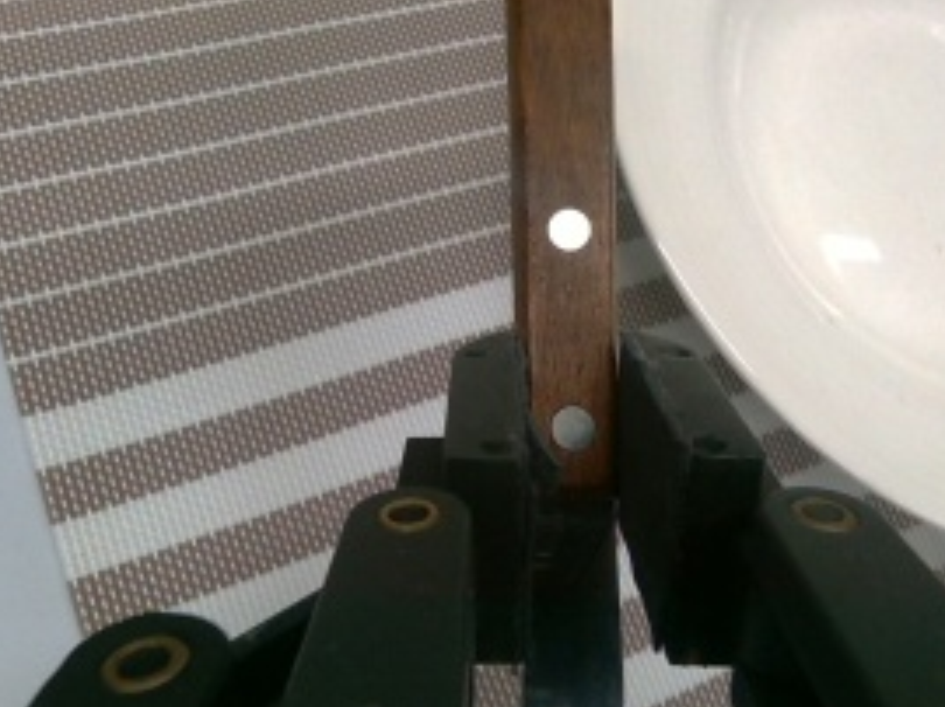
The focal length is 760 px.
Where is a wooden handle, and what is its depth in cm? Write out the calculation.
Pixel: (551, 316)
Endpoints: (511, 232), (612, 229)
Apparent size = √((612 − 511)² + (232 − 229)²) = 101 px
Real size ≈ 1.3 cm
Depth = focal length × real size ÷ apparent size = 760 × 1.3 ÷ 101 = 9.8 cm
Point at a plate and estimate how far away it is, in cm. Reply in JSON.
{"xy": [929, 152], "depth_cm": 20.9}
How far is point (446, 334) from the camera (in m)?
0.174
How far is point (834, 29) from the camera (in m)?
0.211
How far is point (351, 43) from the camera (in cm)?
18.8
